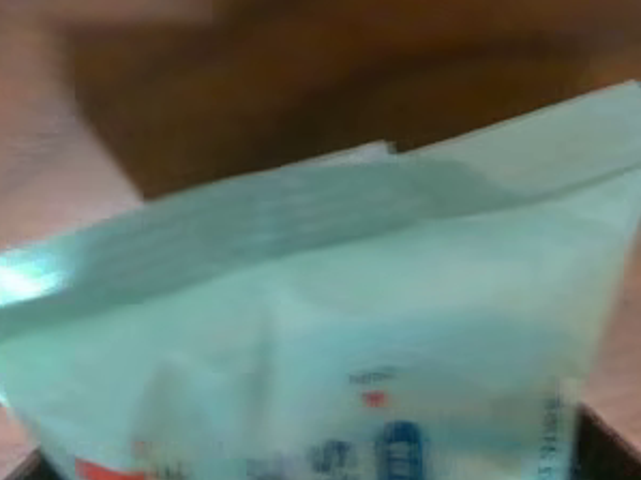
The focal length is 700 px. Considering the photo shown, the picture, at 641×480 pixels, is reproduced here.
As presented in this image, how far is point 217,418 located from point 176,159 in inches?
1.54

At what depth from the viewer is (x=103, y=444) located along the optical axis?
0.073 m

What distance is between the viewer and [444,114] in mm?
91

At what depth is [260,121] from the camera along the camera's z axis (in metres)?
0.093

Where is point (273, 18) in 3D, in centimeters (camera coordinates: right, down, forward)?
(-0.6, -2.8, 8.7)

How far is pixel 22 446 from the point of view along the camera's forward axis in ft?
0.398

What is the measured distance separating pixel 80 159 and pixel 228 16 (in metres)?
0.029

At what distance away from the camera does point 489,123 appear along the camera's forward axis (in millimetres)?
91

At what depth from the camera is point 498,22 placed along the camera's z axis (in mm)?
85

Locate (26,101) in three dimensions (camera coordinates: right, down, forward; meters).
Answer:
(-0.039, -0.019, 0.093)

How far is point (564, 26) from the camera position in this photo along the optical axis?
85mm

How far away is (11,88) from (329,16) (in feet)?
0.142

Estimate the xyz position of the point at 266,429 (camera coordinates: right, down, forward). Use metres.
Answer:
(-0.005, 0.019, 0.071)

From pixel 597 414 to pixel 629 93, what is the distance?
0.053m

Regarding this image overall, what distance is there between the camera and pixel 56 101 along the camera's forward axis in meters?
0.093

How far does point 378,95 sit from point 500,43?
0.055 ft

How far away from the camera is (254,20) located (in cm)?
8.7
